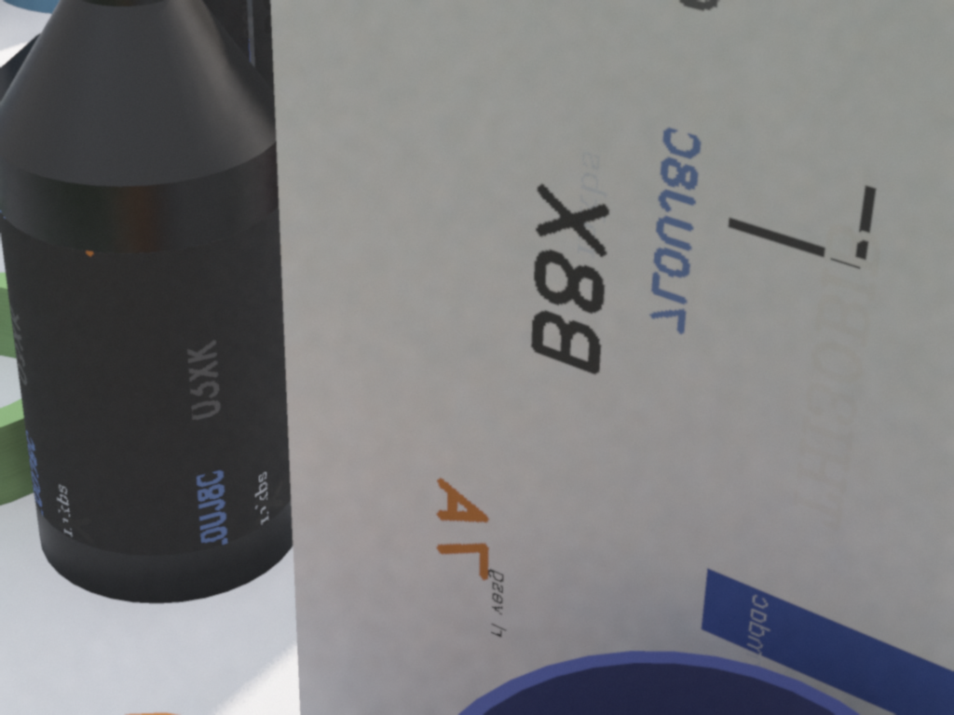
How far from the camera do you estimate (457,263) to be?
330 millimetres

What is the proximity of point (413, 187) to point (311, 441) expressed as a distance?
6.8 centimetres

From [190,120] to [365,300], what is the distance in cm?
8.7

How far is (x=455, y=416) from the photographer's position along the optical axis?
0.347 m

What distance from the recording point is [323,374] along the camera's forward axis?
0.364 meters

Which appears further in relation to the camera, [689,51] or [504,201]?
[504,201]

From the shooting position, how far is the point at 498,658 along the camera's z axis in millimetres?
369

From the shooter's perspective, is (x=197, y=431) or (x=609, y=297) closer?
(x=609, y=297)

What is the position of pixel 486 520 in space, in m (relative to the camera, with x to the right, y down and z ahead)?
(0.002, 0.031, 0.354)

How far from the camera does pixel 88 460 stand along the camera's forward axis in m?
0.448

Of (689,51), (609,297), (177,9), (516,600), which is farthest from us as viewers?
(177,9)

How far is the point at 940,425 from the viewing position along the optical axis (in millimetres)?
286

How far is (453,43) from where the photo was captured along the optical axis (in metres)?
0.310

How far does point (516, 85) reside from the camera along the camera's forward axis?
0.306 metres

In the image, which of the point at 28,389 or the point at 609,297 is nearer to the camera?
the point at 609,297

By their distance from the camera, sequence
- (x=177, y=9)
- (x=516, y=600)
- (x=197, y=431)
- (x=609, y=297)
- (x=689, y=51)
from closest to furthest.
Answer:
(x=689, y=51)
(x=609, y=297)
(x=516, y=600)
(x=177, y=9)
(x=197, y=431)

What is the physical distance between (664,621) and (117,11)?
17.9cm

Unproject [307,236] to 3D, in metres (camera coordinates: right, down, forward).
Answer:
(-0.031, -0.022, 0.350)

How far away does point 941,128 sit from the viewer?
265mm

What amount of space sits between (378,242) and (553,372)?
40mm

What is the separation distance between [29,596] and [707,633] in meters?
0.204

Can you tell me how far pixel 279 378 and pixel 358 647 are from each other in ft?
0.288

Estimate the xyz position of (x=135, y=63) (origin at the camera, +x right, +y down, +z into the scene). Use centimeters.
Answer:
(-7.4, -6.3, 40.8)
